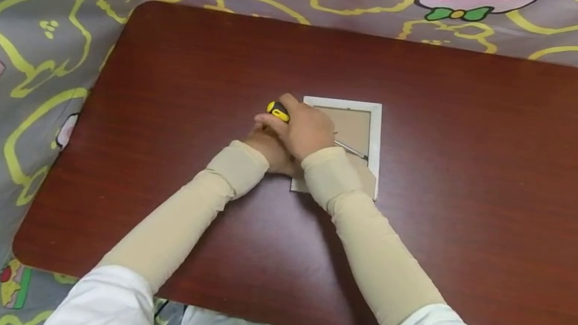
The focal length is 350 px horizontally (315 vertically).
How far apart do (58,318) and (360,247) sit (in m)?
0.31

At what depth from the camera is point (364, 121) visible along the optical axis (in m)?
0.62

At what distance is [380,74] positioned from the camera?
685 mm

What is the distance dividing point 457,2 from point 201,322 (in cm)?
69.1

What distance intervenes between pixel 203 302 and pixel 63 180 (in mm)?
328

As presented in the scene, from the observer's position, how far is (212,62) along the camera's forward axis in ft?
2.29

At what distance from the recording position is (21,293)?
0.63m

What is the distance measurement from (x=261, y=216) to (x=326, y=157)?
0.19 m

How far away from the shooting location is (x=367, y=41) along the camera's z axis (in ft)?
2.36

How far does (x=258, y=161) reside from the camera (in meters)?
0.50

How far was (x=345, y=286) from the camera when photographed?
0.57m

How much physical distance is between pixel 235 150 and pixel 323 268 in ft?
0.83

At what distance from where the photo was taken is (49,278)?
2.229 feet

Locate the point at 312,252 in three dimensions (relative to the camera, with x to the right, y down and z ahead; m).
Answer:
(0.037, 0.156, 0.587)

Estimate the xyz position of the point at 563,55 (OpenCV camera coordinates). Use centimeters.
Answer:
(52.7, -22.6, 65.1)

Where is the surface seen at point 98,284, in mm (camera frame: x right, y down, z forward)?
(-188, 132, 365)

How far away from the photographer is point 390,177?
0.64 metres

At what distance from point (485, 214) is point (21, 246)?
2.492 feet
